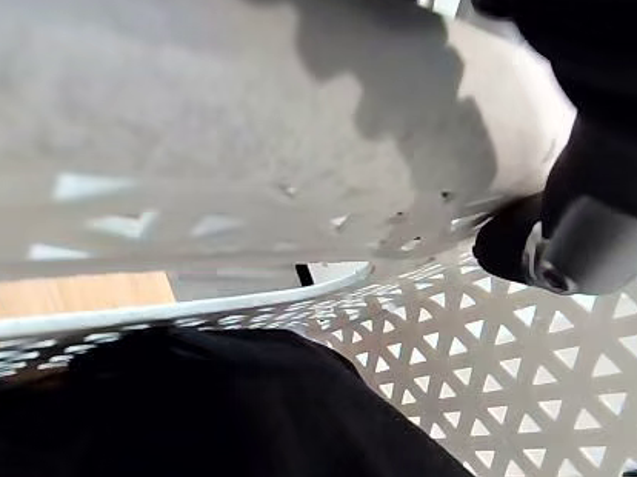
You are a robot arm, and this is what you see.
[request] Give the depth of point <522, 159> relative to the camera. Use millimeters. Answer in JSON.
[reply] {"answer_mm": 120}
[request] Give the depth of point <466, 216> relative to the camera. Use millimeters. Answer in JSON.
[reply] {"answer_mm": 130}
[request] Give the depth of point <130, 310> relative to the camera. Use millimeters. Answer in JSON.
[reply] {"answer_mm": 132}
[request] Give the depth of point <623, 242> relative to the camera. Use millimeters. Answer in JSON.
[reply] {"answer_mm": 92}
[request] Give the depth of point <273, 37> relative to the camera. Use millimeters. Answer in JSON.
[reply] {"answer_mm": 75}
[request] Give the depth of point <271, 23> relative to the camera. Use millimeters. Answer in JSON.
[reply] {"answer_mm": 74}
